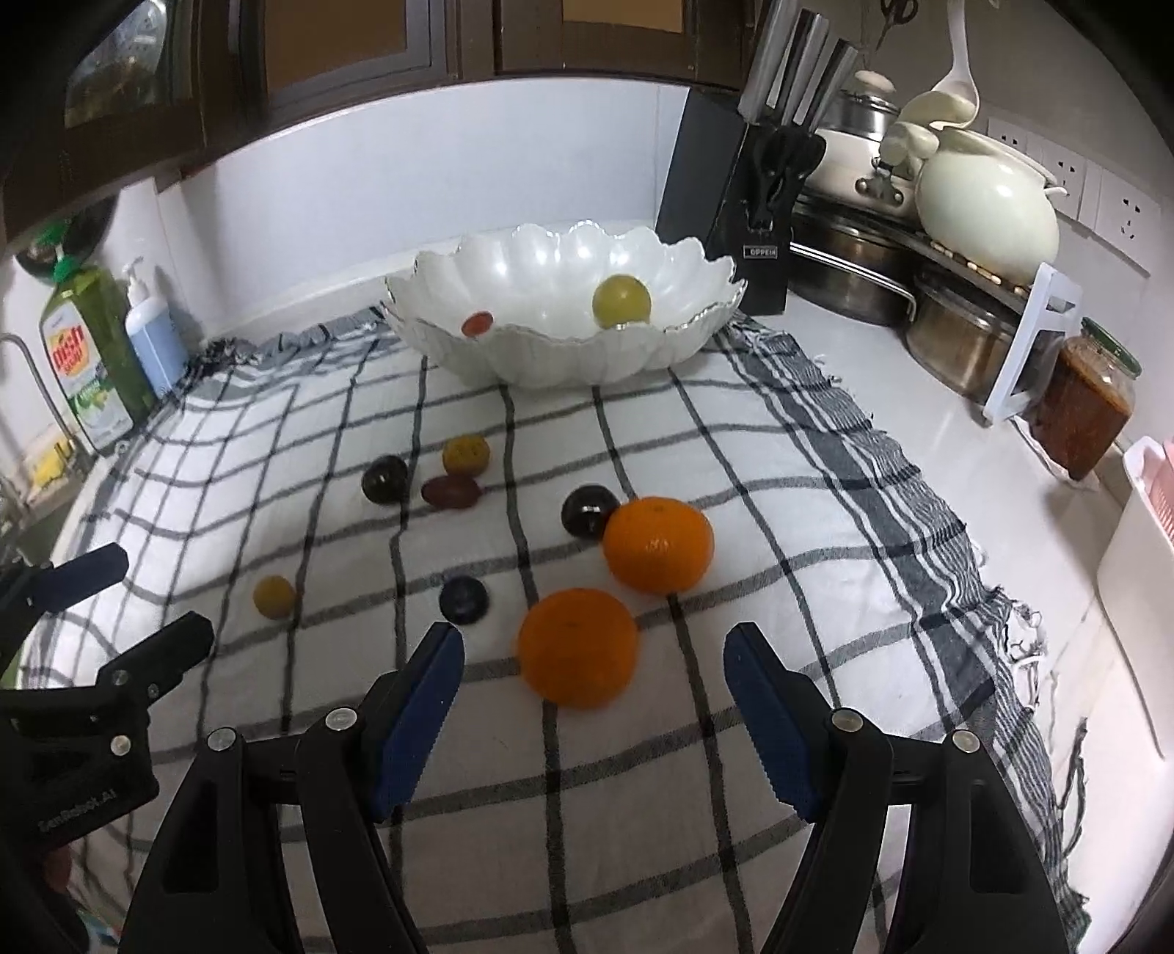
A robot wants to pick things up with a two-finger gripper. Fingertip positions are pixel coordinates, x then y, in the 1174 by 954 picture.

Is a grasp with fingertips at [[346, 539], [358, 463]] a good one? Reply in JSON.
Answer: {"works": false, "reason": "slips"}

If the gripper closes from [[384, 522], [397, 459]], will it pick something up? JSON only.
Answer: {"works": true}

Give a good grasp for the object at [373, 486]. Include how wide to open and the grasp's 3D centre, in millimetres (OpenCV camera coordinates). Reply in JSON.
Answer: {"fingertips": [[365, 530], [420, 453]], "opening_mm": 63, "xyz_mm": [-112, -9, 237]}

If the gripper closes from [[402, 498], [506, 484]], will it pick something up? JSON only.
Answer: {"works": false, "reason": "blocked"}

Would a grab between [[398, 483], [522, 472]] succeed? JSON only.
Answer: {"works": false, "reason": "blocked"}

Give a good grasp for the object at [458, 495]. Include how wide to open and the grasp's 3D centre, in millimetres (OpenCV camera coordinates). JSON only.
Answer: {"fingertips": [[434, 467], [499, 487]], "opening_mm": 45, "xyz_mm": [-71, -16, 243]}

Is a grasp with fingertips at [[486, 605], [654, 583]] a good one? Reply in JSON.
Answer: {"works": false, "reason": "slips"}

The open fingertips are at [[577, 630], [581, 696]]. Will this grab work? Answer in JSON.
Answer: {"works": false, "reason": "too_narrow"}

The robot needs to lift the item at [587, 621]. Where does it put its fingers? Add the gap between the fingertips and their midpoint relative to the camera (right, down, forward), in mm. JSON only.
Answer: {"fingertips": [[495, 667], [662, 653]], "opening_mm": 66, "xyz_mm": [-6, 61, 168]}

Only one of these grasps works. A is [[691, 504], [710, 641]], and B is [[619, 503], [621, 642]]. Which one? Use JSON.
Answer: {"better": "A", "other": "blocked"}

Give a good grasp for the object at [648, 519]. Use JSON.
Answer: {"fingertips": [[581, 551], [728, 576]]}

